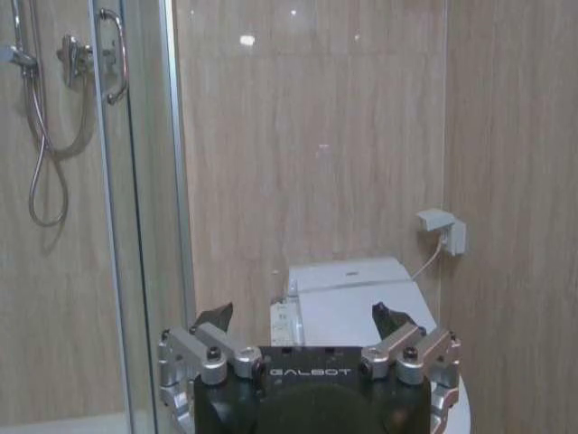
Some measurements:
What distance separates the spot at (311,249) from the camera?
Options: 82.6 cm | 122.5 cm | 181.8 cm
122.5 cm
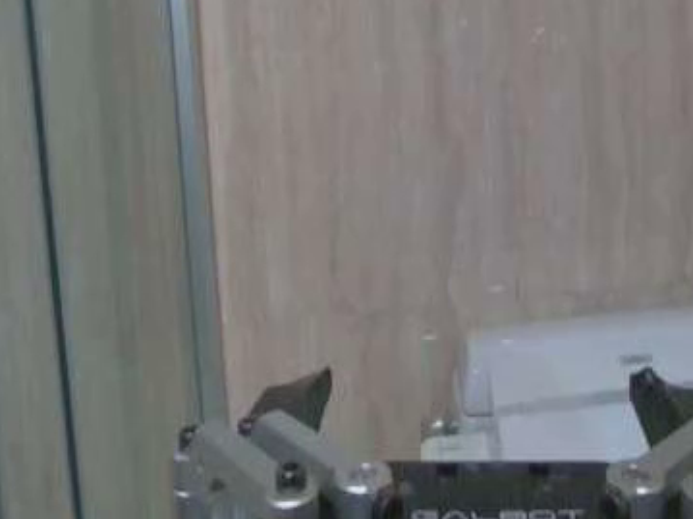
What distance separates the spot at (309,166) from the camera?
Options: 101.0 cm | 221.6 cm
101.0 cm
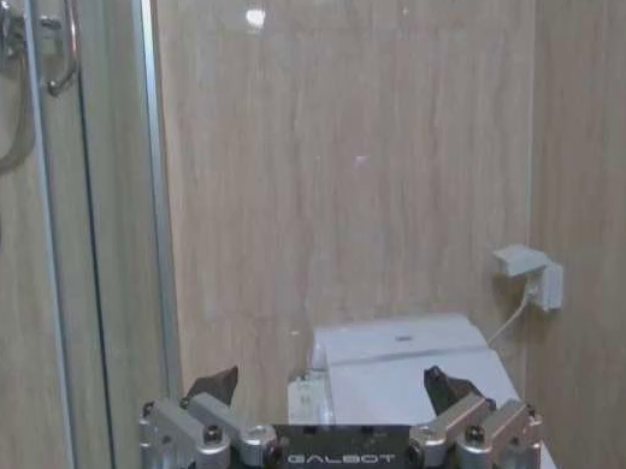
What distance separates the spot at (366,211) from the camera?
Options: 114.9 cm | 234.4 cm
114.9 cm
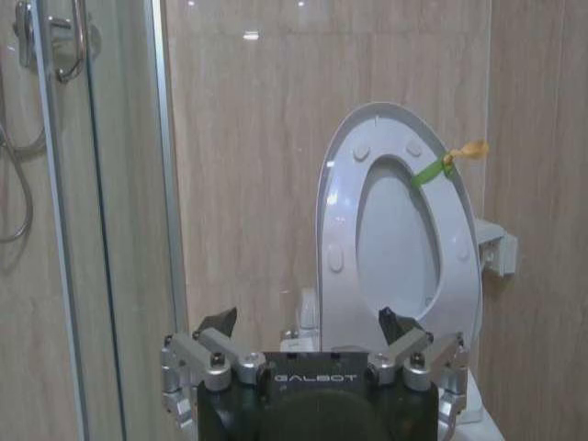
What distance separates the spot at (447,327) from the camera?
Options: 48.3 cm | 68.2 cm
68.2 cm
